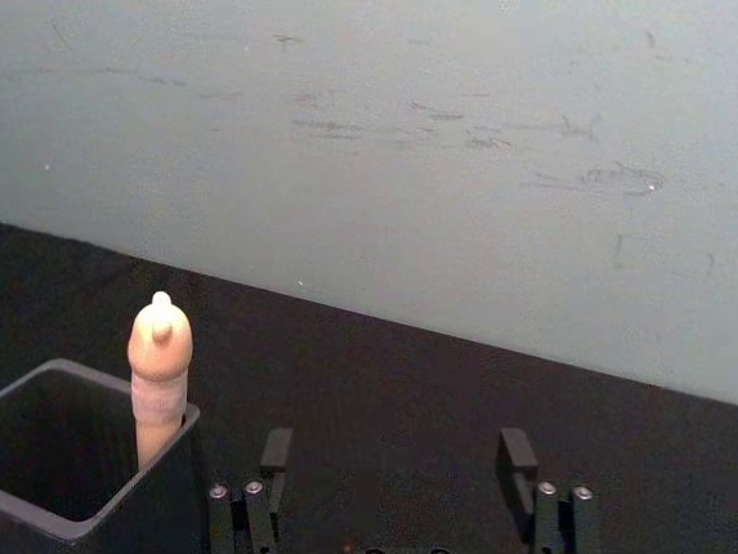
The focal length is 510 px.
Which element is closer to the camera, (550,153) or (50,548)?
(50,548)

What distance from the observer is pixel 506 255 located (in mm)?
399

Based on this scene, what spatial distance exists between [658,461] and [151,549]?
0.312 m

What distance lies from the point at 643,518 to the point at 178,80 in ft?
1.525

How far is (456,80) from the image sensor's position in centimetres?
35.7

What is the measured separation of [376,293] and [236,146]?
0.576 feet

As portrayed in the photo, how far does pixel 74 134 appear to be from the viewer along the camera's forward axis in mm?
489

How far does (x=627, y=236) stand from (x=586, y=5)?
0.512ft

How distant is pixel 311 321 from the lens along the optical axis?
1.423 feet

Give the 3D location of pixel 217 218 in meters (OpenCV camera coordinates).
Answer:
(-0.142, -0.055, 0.476)

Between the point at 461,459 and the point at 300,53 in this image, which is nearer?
the point at 461,459

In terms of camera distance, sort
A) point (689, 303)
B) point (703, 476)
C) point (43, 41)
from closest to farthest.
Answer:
point (703, 476)
point (689, 303)
point (43, 41)

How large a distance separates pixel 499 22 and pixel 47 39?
39.3 centimetres

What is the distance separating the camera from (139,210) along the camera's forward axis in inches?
19.79

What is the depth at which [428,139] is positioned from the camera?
0.381 metres

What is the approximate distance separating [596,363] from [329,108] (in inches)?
11.74

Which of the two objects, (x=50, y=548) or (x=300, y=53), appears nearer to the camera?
(x=50, y=548)

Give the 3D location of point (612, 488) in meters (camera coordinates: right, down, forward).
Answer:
(0.150, 0.131, 0.307)

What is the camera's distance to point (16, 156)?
1.725ft

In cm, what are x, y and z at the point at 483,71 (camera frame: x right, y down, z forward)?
(7.9, -14.1, 34.8)

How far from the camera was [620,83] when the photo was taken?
323 mm

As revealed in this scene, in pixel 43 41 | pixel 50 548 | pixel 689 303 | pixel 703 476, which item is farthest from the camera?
pixel 43 41

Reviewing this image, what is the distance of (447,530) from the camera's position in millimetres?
280
